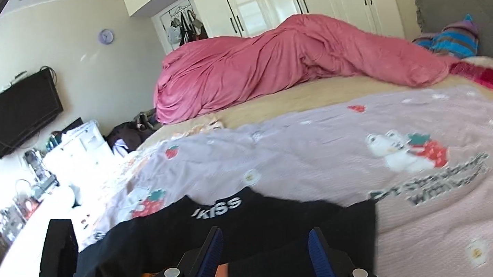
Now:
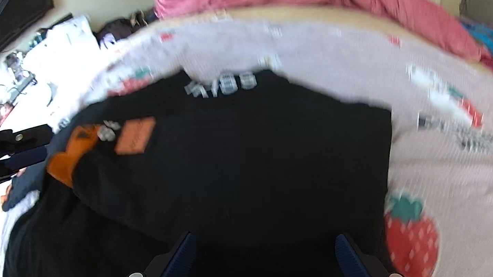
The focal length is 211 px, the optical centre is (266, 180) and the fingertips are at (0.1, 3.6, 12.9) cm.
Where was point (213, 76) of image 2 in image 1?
[210, 199]
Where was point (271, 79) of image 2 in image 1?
[251, 195]
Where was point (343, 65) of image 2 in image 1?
[310, 163]
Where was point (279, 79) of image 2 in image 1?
[256, 194]
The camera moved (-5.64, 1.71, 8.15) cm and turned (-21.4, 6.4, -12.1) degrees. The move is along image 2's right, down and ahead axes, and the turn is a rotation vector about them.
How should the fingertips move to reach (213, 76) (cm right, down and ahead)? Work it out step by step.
Same point in image 1: (210, 199)
Lens distortion: too large to triangulate
Estimated depth ≈ 25.9 cm
Right of the camera ≈ -7.3 cm
Down from the camera ≈ -14.4 cm
Offset = (right, down, depth) - fingertips = (-7.3, -14.4, 25.9) - (0.1, 3.6, 12.9) = (-7.4, -18.0, 13.0) cm
Is that point where the fingertips would close? no
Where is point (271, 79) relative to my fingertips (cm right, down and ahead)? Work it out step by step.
Same point in image 1: (251, 195)
Lens distortion: small
Without the rotation = (251, 195) rotated by (21.4, -6.4, 12.1) degrees = (231, 108)
Disparity in x = 231 - 271 = -40 px
Pixels from centre = 231 - 266 = -35 px
Depth = (focal length · move right - pixels from centre · move ahead) / disparity = (211 · (-5.64) - (-35) · 8.15) / (-40) = (-1190.04 - (-285.25)) / (-40) = -904.79 / (-40) = 22.6 cm
Right of the camera ≈ 0.6 cm
Down from the camera ≈ -11.8 cm
Offset = (right, down, depth) - fingertips = (0.6, -11.8, 22.6) - (0.1, 3.6, 12.9) = (0.5, -15.4, 9.7) cm
Is that point where the fingertips would close? no
